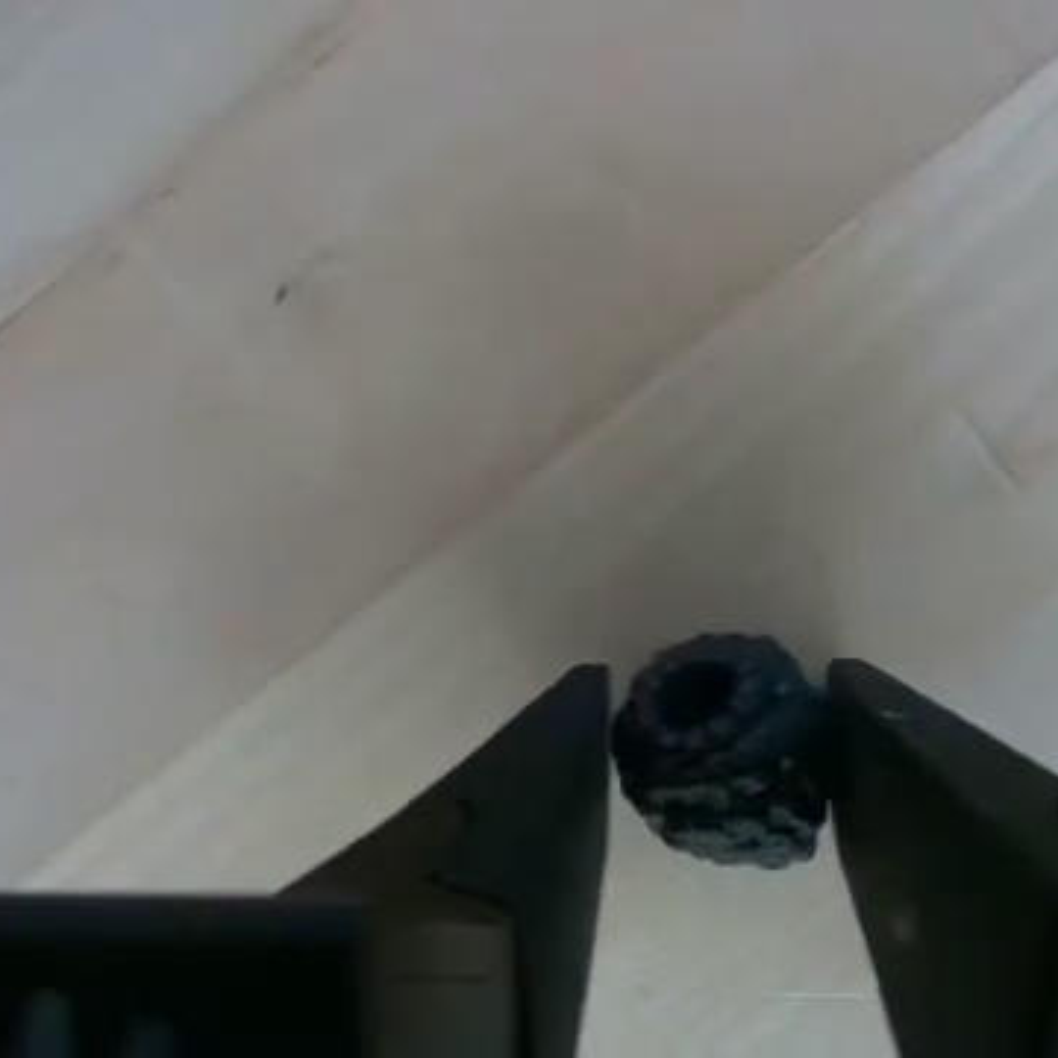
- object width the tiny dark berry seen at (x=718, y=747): 2.1 cm.
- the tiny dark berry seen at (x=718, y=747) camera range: 9.2 cm.
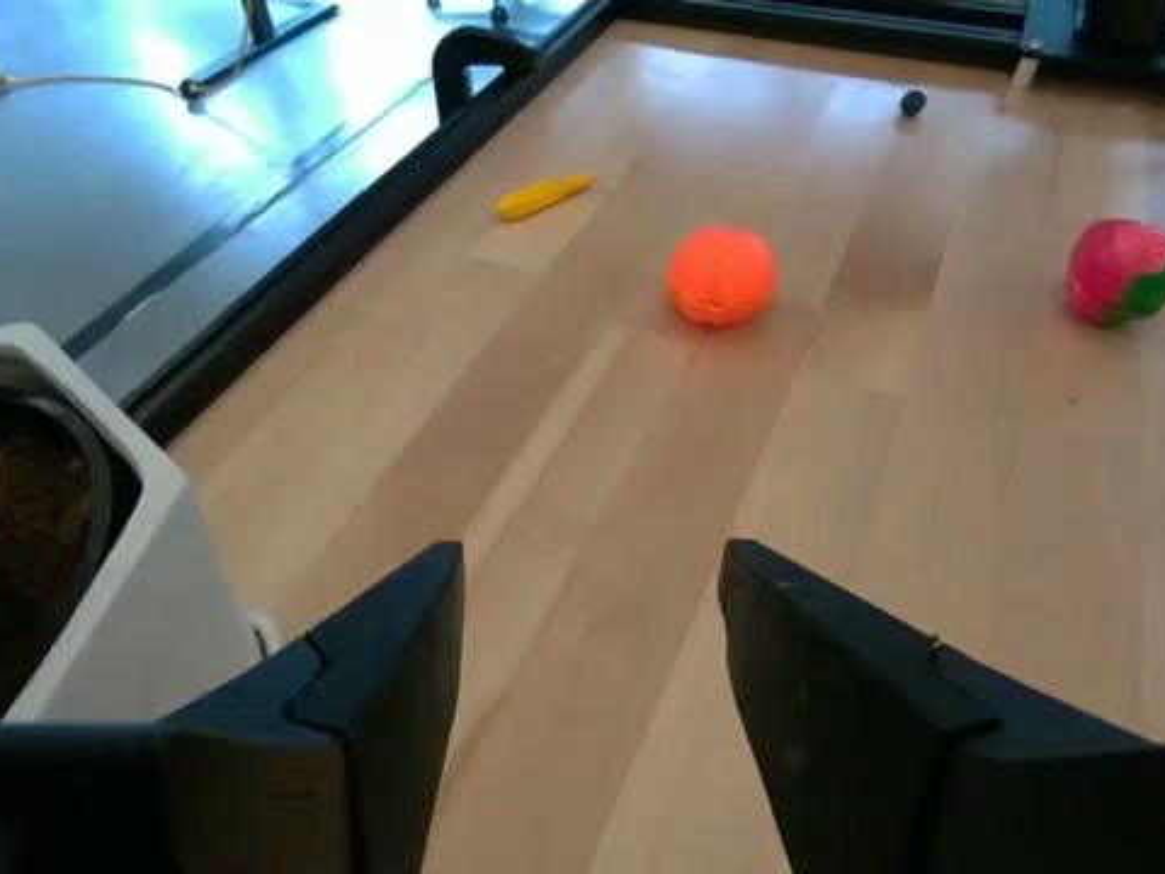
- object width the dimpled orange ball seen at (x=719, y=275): 5.1 cm.
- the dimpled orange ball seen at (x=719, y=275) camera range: 36.8 cm.
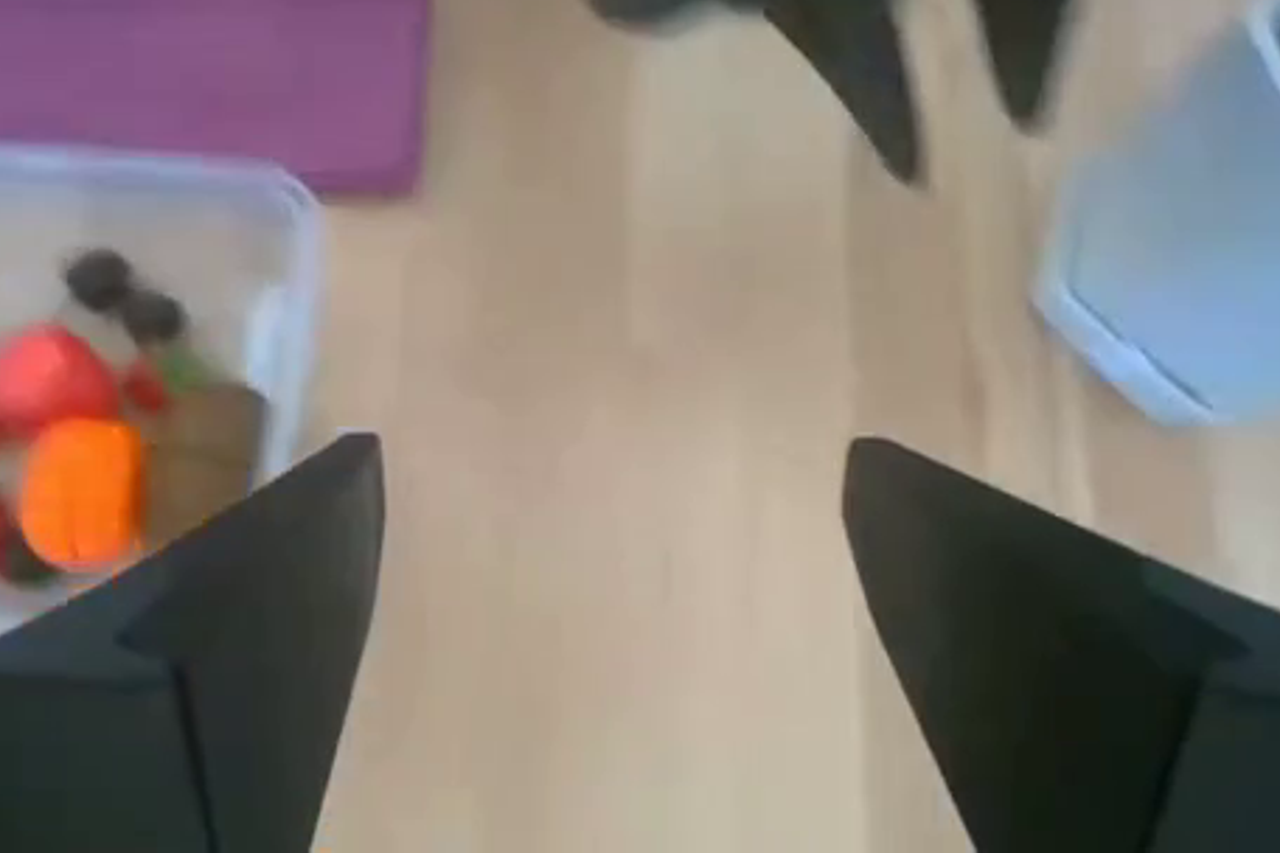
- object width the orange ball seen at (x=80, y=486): 4.0 cm.
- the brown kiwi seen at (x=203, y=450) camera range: 32.1 cm.
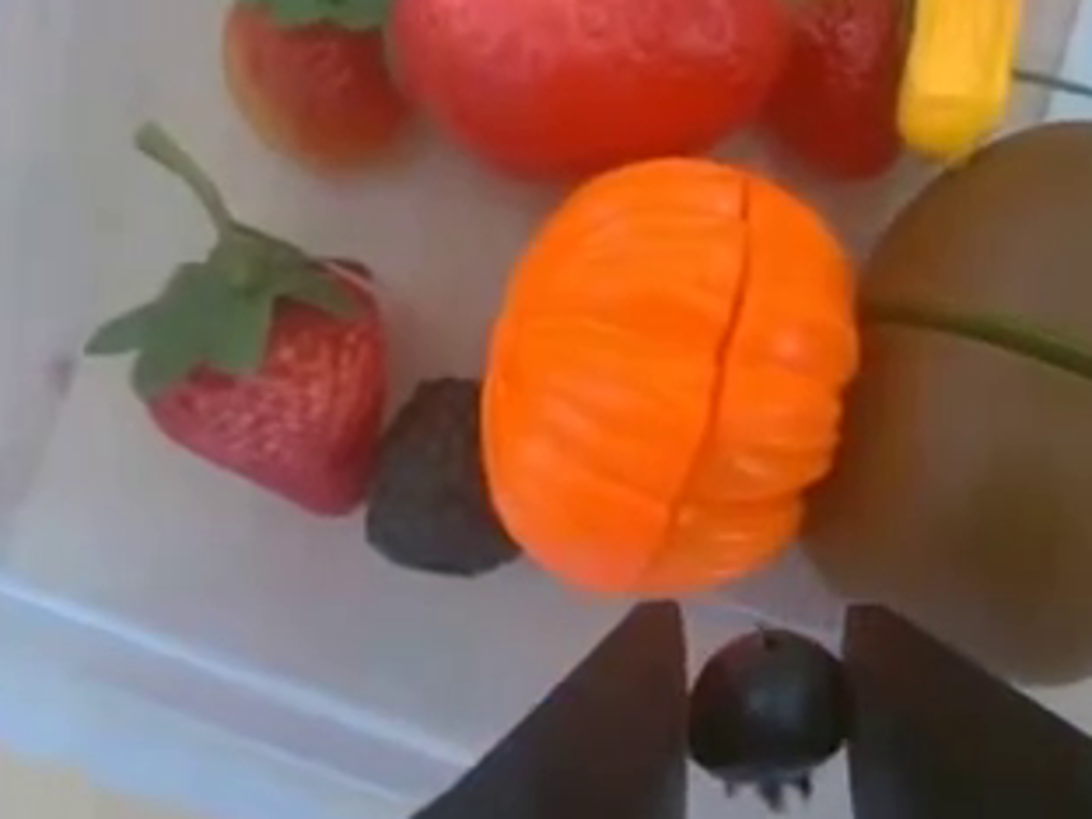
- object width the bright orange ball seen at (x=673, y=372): 4.1 cm.
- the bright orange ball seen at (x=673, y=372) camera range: 12.3 cm.
